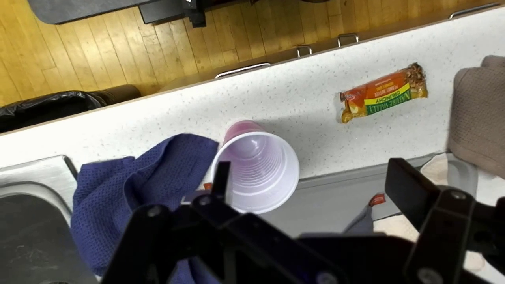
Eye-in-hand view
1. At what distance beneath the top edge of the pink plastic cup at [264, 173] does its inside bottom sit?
11 centimetres.
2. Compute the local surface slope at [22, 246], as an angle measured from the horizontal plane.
3°.
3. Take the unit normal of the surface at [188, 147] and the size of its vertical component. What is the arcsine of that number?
83°.
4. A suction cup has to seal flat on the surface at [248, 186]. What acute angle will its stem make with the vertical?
79°.
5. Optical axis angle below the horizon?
71°.
